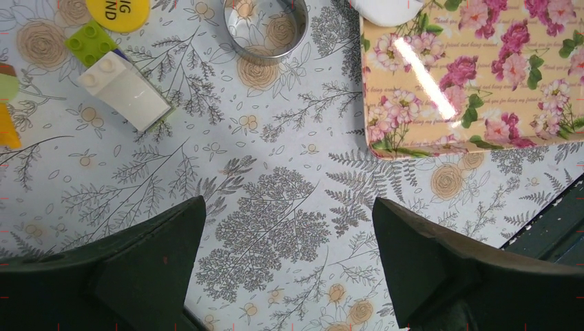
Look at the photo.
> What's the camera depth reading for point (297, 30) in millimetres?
283
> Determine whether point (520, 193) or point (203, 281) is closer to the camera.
point (203, 281)
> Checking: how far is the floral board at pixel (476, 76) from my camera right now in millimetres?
314
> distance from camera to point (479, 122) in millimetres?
323
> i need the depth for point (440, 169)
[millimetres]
327
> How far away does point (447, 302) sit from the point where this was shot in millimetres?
79
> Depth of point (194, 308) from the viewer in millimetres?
300
